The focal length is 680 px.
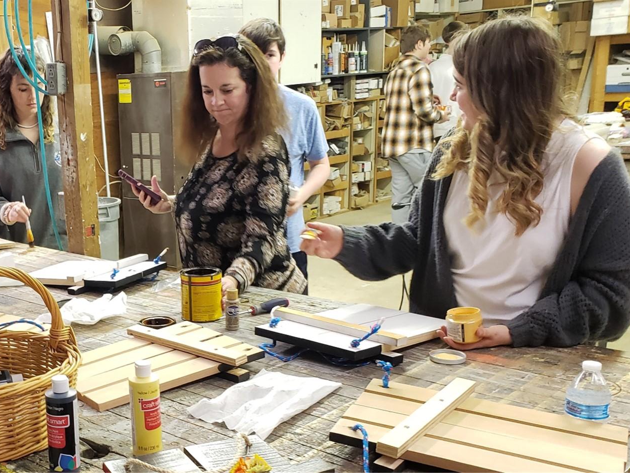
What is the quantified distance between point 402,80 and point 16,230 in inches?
132

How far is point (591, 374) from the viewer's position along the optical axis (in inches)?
53.2

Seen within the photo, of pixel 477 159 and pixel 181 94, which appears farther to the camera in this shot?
pixel 181 94

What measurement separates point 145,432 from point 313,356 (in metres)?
0.56

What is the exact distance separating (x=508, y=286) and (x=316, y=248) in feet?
1.78

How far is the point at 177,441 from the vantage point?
4.18ft

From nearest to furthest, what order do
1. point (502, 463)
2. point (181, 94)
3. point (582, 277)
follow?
point (502, 463), point (582, 277), point (181, 94)

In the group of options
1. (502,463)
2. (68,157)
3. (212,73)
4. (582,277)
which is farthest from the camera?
(68,157)

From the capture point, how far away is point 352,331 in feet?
5.58

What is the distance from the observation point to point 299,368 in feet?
5.28

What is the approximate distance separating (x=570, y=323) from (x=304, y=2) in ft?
15.4

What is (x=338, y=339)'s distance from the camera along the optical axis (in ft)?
5.47

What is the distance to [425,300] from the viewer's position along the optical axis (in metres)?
2.01

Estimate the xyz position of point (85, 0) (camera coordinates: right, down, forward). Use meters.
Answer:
(-0.90, -0.92, 2.67)

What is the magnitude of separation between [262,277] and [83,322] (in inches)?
24.1

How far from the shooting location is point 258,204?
216cm

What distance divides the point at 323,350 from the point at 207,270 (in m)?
0.51

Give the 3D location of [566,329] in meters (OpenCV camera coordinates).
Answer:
(0.62, 0.23, 1.70)

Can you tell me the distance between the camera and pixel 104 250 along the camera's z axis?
427cm

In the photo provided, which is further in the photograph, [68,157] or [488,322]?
[68,157]

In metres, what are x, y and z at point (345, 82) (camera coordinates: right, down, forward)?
(0.34, -1.69, 7.55)

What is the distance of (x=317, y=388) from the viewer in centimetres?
145

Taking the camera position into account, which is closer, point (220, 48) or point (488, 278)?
point (488, 278)
